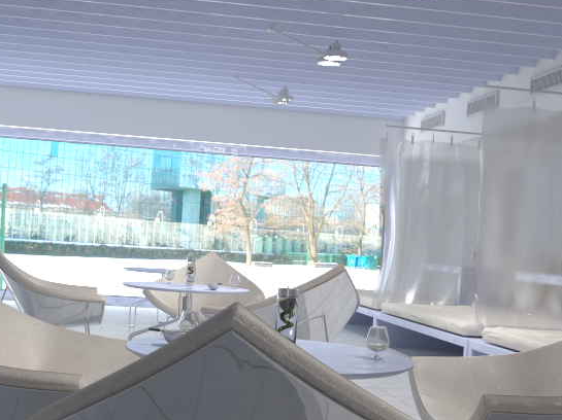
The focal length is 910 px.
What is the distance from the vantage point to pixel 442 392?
3186mm

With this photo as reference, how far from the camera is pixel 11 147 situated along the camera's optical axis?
39.7 ft

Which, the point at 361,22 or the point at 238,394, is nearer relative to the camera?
the point at 238,394

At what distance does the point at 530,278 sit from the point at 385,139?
254 cm

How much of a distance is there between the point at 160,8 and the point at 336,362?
179 inches

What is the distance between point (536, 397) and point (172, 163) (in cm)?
1028

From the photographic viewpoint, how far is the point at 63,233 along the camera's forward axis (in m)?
12.2

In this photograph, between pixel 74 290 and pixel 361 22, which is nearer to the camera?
pixel 74 290

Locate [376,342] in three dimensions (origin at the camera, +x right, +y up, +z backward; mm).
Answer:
(272, -376, -2586)

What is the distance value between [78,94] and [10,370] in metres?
8.52

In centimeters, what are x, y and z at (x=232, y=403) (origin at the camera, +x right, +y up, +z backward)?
(-7, -27, -128)

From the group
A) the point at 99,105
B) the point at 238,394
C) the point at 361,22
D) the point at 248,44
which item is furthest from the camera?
the point at 99,105

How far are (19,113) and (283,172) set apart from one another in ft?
12.6

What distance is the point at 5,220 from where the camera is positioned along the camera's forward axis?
39.6ft

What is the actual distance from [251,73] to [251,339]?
8.00 m

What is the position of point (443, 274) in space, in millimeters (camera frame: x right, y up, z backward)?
(1479, -588, -8333)

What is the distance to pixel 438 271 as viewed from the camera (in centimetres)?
833

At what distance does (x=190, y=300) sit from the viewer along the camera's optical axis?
19.3 feet

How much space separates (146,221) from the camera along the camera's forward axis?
12389 millimetres

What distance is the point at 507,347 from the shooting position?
216 inches

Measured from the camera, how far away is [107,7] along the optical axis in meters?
6.78

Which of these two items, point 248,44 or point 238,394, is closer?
point 238,394

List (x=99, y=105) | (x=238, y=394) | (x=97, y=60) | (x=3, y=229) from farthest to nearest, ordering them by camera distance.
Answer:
(x=3, y=229) > (x=99, y=105) > (x=97, y=60) > (x=238, y=394)
